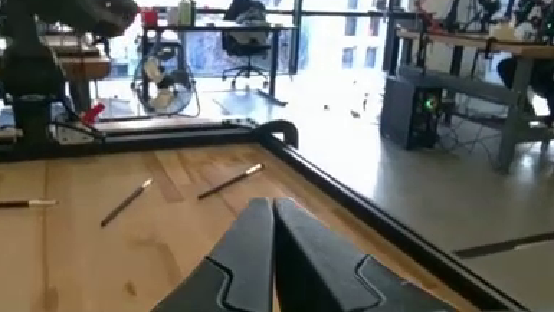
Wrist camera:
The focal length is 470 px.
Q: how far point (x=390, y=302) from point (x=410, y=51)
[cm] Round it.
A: ~435cm
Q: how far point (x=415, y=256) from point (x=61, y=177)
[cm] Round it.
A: ~46cm
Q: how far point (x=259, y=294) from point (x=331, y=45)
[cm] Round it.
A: ~516cm
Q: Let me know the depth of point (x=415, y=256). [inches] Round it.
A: Approximately 19in.
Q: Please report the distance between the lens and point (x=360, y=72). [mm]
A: About 5127mm from the camera.
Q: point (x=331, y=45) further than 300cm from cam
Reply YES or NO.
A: YES
